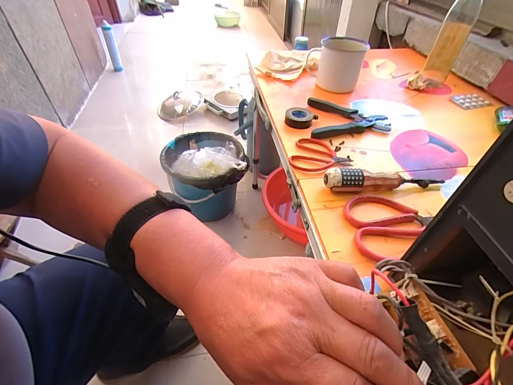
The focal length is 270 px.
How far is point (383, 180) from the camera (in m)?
0.39
